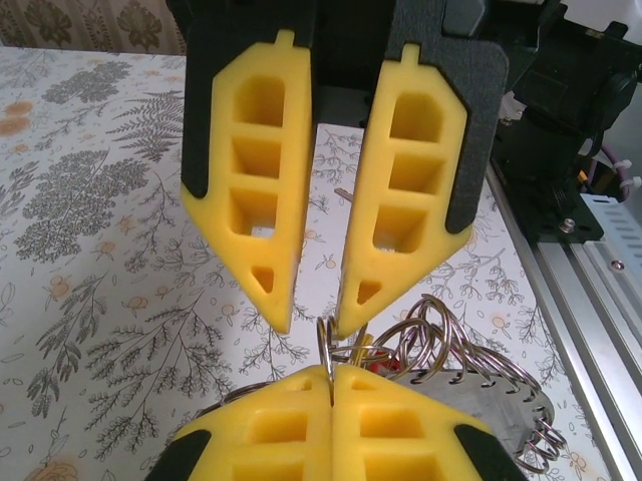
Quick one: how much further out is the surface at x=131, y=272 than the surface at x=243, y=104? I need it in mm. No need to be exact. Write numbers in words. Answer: two hundred twenty-three millimetres
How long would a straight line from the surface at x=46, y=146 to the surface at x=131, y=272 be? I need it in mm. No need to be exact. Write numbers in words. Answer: two hundred twenty-two millimetres
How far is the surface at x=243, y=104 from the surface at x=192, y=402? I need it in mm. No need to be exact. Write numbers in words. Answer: two hundred fourteen millimetres
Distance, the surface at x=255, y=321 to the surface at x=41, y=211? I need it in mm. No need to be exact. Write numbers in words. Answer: two hundred thirty-two millimetres
